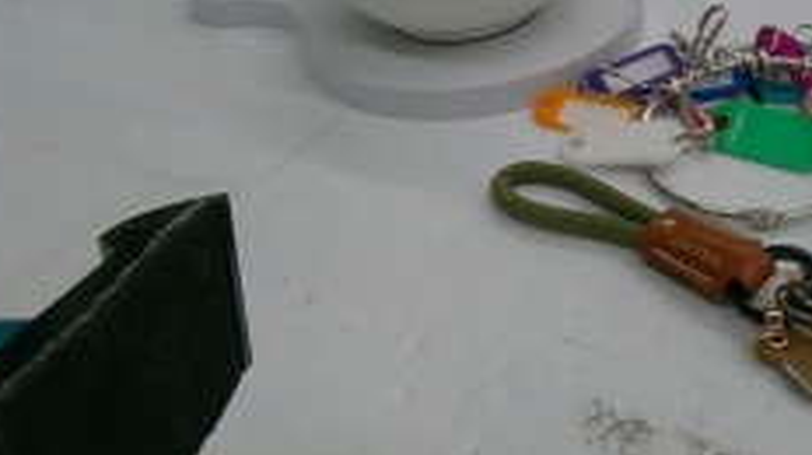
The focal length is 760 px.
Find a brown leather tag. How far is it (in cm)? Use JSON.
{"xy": [708, 253], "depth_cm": 22.9}
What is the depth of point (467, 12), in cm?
31.6
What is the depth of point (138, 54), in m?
0.40
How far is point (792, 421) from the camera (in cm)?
19.7
